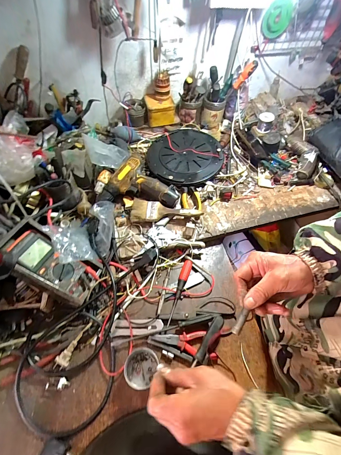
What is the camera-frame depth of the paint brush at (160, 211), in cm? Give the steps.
Edge pixels: (132, 204), (202, 214)
Actual size across the line of sight ≈ 19.4 cm
Size in pixels = √((202 − 132)² + (214 − 204)²) = 71 px
Focal length ≈ 230 px
Distance from the camera = focal length × actual size / size in pixels = 230 × 19.4 / 71 = 62.8 cm
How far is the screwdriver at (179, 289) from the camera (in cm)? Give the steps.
Edge pixels: (191, 260), (166, 325)
Actual size across the line of sight ≈ 16.4 cm
Size in pixels = √((191 − 166)² + (325 − 260)²) = 70 px
Distance from the camera = focal length × actual size / size in pixels = 230 × 16.4 / 70 = 53.9 cm
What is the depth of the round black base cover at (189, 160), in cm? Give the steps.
Edge pixels: (145, 157), (224, 157)
Actual size across the line of sight ≈ 25.9 cm
Size in pixels = 224 − 145 = 79 px
Distance from the camera = focal length × actual size / size in pixels = 230 × 25.9 / 79 = 75.4 cm
